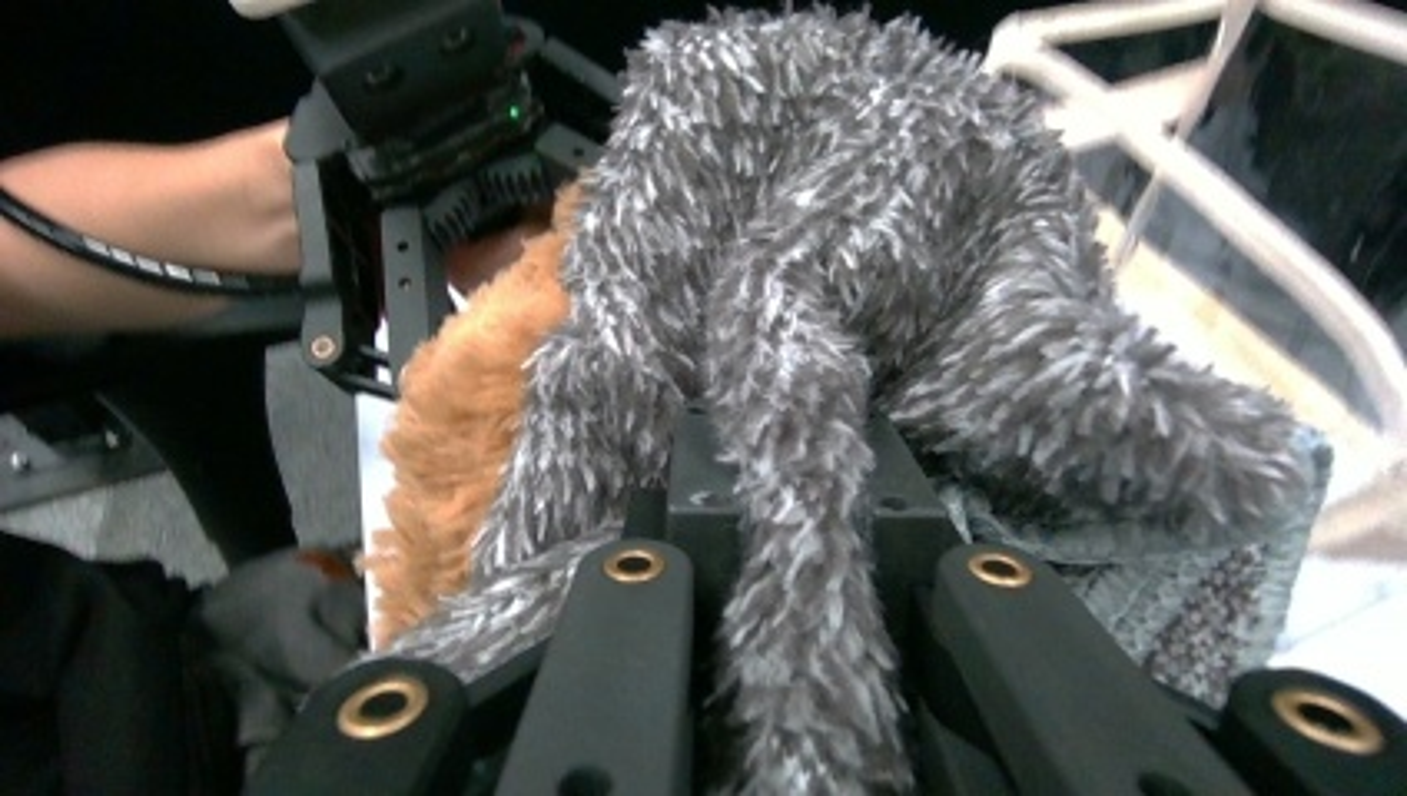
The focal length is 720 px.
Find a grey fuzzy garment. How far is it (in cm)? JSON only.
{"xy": [834, 266], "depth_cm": 9.1}
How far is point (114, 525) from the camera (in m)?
1.208
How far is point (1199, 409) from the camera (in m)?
0.087
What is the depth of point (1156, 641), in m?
0.096
